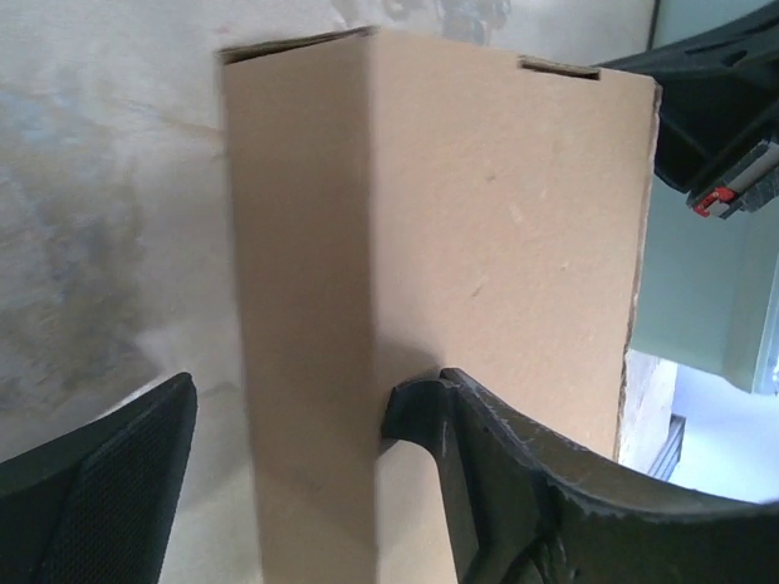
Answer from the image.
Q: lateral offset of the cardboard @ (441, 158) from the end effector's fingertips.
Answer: Seen from the wrist camera, the cardboard @ (441, 158) is offset from the fingertips by 0.032 m right.
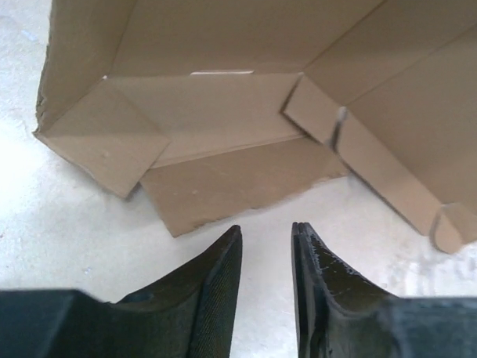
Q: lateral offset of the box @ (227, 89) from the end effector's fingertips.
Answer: Seen from the wrist camera, the box @ (227, 89) is offset from the fingertips by 0.043 m left.
